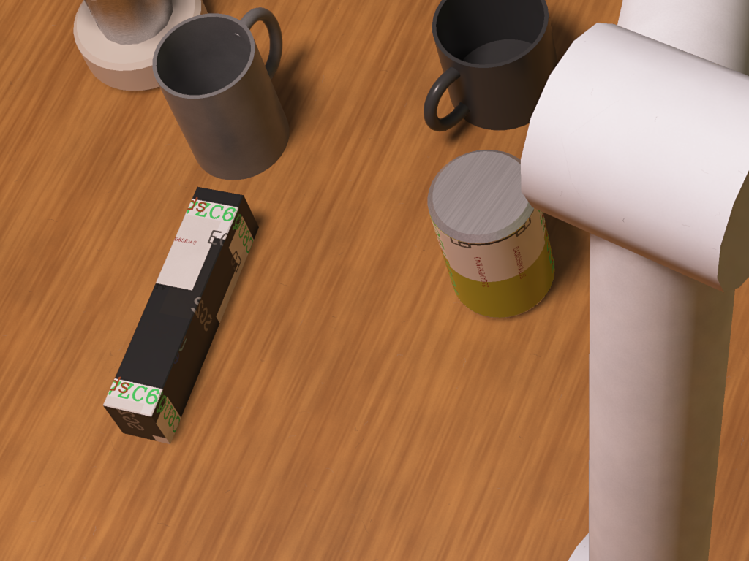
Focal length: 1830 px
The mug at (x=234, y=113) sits 1.33 metres from the camera.
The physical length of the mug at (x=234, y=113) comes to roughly 0.13 metres.
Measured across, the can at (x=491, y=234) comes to 0.07 metres.
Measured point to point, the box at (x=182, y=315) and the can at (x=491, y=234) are 0.24 metres apart.
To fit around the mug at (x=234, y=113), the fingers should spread 0.08 metres.
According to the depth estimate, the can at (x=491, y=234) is 1.20 metres from the camera.
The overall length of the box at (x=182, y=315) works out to 0.19 metres.
